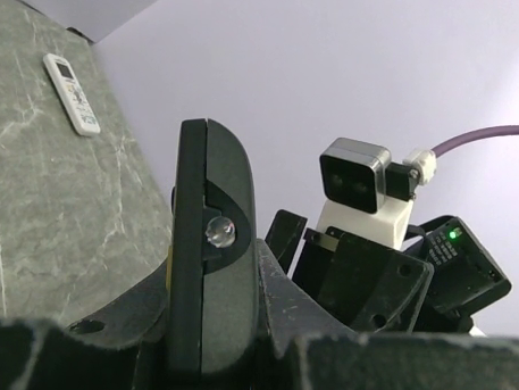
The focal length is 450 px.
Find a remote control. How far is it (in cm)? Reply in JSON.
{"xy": [61, 74], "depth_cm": 65.7}
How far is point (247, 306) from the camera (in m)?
0.064
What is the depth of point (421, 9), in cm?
75.2
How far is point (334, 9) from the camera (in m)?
0.784
